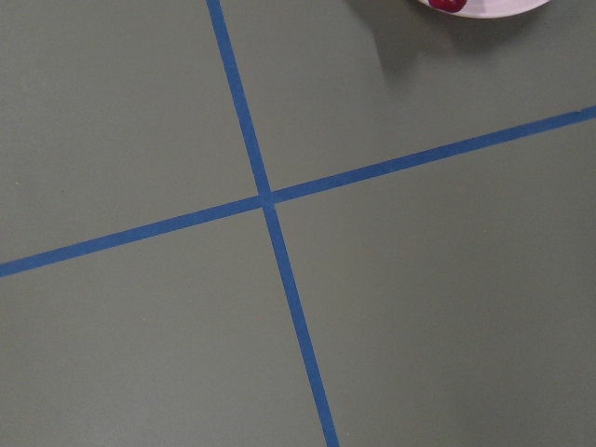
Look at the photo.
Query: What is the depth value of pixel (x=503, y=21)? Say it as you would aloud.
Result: Three hundred sixty millimetres.
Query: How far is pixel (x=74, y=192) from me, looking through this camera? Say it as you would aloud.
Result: Three hundred fifty millimetres.
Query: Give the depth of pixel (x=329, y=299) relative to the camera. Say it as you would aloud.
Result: Three hundred sixty-two millimetres.
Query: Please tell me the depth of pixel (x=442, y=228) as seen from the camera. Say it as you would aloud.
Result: Three hundred sixty-four millimetres.
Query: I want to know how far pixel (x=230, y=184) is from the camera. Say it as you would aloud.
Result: Three hundred fifty-five millimetres.
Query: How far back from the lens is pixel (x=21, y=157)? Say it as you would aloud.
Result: Three hundred forty-seven millimetres.
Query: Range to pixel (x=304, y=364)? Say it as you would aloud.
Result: Three hundred sixty-three millimetres.
